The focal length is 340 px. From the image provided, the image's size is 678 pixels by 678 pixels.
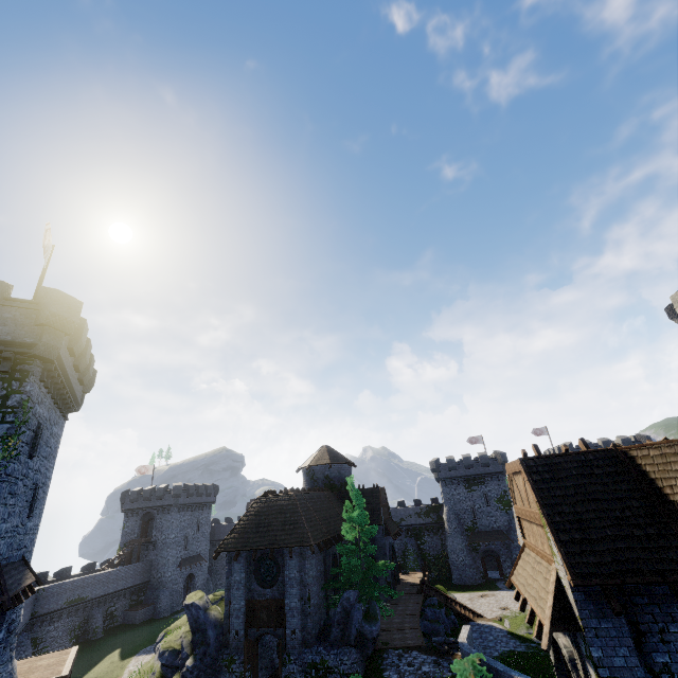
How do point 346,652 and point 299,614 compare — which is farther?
point 299,614

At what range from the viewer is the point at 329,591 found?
23781 millimetres

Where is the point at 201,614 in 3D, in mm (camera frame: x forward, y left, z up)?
(22141, 8960, -18024)

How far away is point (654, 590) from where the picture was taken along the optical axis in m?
8.60

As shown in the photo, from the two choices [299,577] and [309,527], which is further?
[309,527]

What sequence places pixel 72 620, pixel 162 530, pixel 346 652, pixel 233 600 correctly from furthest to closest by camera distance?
1. pixel 162 530
2. pixel 72 620
3. pixel 233 600
4. pixel 346 652

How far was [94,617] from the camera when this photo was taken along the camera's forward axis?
4194 cm

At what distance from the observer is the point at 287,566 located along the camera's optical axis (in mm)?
21859

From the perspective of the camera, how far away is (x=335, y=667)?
18922mm

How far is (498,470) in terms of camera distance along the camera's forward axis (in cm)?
5291

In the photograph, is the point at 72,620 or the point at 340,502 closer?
the point at 340,502

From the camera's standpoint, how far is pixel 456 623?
87.8 feet

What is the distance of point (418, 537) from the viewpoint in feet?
182

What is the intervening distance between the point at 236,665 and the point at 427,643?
11.7 meters

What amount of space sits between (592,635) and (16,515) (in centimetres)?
2214

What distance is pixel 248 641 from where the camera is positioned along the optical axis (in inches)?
814

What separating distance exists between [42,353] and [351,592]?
70.2 feet

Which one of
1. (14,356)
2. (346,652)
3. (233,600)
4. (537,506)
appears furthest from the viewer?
(233,600)

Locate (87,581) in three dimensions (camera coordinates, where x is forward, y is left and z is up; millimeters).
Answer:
(42125, 31265, -30080)

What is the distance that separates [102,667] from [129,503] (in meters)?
25.3

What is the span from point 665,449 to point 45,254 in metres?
27.1

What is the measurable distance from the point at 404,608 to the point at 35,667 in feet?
77.3

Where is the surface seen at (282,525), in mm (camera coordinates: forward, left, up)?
(23359, 3905, -12884)
